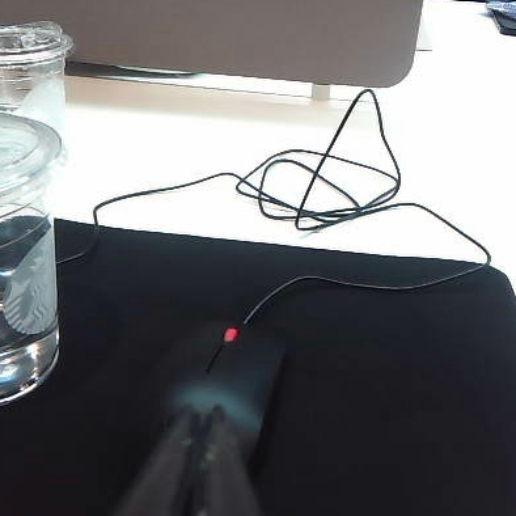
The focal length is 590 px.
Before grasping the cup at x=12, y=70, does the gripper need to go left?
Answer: Yep
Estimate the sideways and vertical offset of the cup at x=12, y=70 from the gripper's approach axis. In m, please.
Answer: Left 0.193 metres / down 0.075 metres
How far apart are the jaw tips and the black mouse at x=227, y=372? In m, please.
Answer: 0.188 metres
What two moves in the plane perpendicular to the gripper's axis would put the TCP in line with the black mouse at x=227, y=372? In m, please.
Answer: Left 0.010 metres / down 0.133 metres
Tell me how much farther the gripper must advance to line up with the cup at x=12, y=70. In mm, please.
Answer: 383 millimetres
